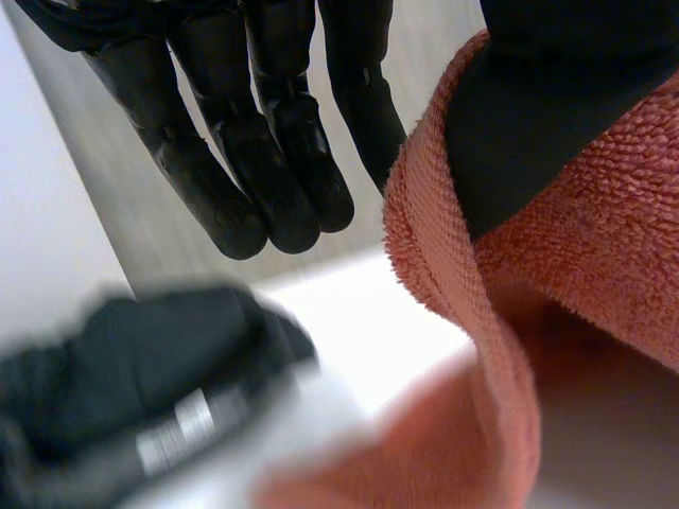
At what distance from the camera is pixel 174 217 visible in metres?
0.58

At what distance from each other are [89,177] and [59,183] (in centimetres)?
4.6

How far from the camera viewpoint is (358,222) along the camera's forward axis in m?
0.61

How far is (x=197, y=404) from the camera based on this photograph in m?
0.27

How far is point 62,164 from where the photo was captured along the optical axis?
529mm

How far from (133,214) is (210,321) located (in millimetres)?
353

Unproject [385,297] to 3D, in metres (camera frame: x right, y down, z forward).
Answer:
(0.049, 0.043, 0.451)

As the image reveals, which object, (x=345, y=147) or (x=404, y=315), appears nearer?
(x=404, y=315)

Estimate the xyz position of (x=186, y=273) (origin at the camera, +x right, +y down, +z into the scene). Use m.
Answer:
(-0.225, 0.022, 0.605)

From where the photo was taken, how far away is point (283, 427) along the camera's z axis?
27.9 centimetres

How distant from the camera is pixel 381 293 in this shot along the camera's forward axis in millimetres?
467

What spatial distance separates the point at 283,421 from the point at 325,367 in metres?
0.07

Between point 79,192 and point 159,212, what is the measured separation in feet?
0.33

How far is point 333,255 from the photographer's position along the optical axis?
0.62 metres

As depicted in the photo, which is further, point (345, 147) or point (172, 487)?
point (345, 147)

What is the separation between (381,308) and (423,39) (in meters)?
0.38

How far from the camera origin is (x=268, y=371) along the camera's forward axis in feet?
0.87

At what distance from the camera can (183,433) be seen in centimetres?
26.1

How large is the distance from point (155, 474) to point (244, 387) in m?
0.07

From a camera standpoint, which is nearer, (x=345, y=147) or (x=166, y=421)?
(x=166, y=421)

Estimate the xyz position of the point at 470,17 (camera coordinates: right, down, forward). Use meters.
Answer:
(0.175, -0.325, 0.556)

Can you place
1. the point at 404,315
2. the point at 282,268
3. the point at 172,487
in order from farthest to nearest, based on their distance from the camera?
the point at 282,268, the point at 404,315, the point at 172,487

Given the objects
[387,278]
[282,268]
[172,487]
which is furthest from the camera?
[282,268]
